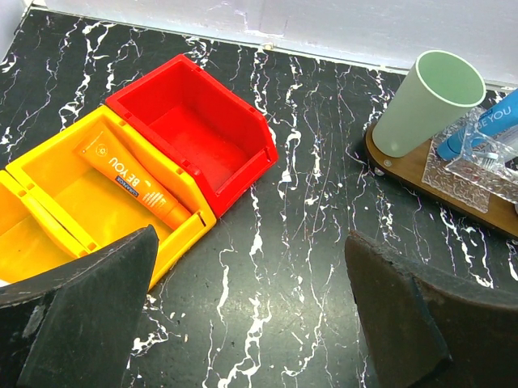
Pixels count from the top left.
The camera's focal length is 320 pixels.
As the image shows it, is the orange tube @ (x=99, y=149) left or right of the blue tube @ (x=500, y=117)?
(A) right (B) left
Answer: (B)
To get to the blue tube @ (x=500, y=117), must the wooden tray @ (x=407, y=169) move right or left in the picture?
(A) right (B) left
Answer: (A)
